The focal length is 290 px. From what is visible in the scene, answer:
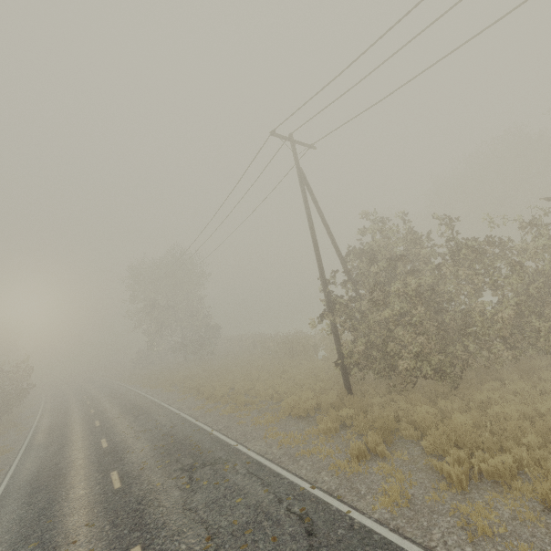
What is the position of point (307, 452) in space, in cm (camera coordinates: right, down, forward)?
(98, 539, 891)

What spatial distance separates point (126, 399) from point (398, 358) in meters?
21.9

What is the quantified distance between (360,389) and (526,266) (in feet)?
25.9

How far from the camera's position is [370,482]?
7000 mm

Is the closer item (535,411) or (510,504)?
(510,504)

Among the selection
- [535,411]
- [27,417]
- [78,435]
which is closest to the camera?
[535,411]

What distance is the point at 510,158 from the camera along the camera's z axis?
31.6 metres

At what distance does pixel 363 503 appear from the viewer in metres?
6.34

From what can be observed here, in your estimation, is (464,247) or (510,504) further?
(464,247)

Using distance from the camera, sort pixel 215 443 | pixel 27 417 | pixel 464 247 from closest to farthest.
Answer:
1. pixel 464 247
2. pixel 215 443
3. pixel 27 417

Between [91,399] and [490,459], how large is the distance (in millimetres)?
31183

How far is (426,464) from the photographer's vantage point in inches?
280

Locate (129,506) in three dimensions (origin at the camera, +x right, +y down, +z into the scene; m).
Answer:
(-3.98, 6.29, 7.99)

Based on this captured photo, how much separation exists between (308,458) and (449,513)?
4011mm

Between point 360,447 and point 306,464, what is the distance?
64.1 inches

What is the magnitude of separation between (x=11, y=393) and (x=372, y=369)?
32.6 metres

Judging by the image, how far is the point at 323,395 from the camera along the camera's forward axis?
42.3 ft

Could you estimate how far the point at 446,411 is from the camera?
9.19 m

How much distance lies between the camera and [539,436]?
6.89 meters

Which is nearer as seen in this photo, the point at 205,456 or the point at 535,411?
the point at 535,411

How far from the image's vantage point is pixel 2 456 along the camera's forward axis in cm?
1691

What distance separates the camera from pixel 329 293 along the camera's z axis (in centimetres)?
1339
